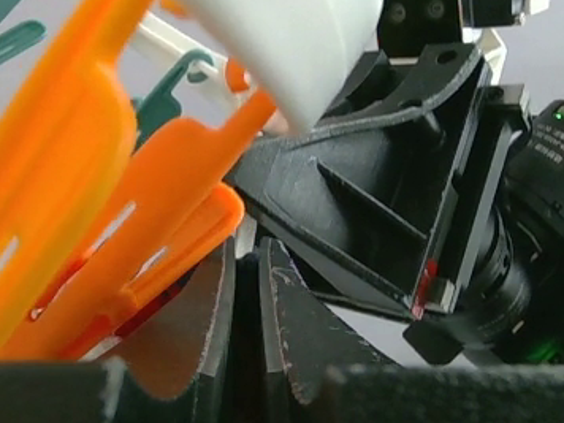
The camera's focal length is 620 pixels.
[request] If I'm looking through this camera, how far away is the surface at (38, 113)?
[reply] 8.4 centimeters
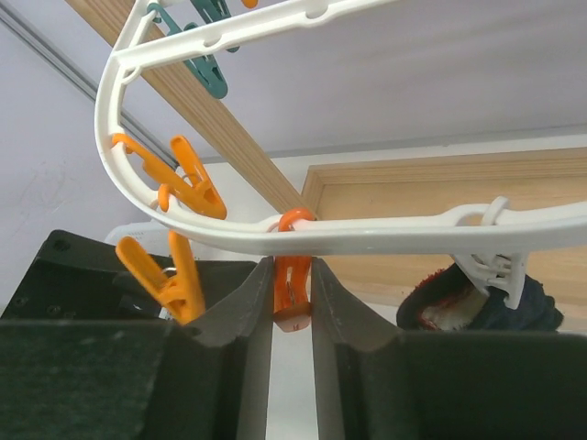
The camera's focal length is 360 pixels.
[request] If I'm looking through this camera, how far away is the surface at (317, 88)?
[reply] 63.8 centimeters
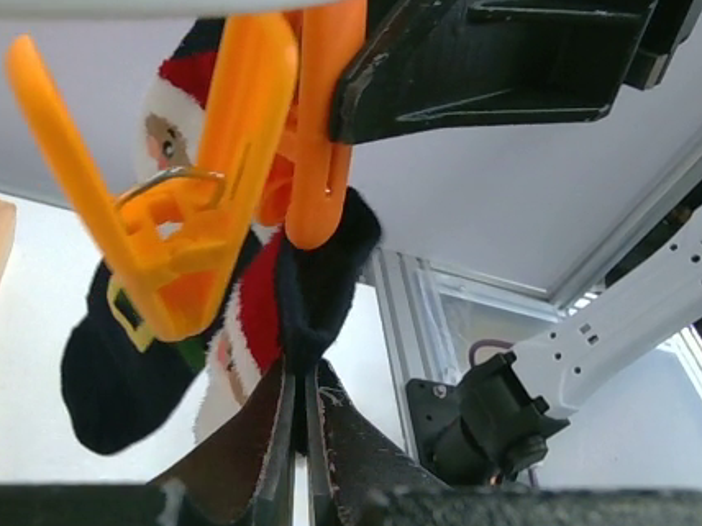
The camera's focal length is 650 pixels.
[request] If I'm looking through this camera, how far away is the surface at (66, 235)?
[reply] 63.5 centimeters
